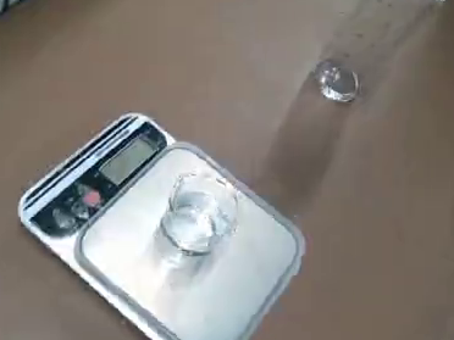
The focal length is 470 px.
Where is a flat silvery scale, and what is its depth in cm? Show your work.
Location: (241, 289)
Endpoints: (75, 152), (261, 317)
Size in pixels = √((261 − 75)² + (317 − 152)²) = 249 px
Real size ≈ 20.1 cm
Distance from the camera = focal length × real size ÷ size in pixels = 470 × 20.1 ÷ 249 = 37.9 cm
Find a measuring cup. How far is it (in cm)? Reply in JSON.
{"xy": [199, 212], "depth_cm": 38.5}
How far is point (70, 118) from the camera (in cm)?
42.8
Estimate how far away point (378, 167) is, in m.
0.506
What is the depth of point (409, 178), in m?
0.510
